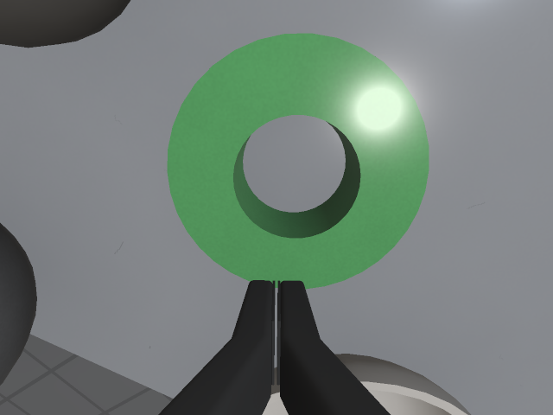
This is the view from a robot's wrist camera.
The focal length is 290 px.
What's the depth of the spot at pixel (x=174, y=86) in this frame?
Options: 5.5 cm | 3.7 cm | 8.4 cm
8.4 cm
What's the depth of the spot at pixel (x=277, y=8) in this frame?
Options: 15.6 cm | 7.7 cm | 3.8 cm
7.7 cm
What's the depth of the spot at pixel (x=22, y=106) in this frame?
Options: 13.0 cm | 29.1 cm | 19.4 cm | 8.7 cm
8.7 cm
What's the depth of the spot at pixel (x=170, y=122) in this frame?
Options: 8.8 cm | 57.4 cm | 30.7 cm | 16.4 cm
8.8 cm
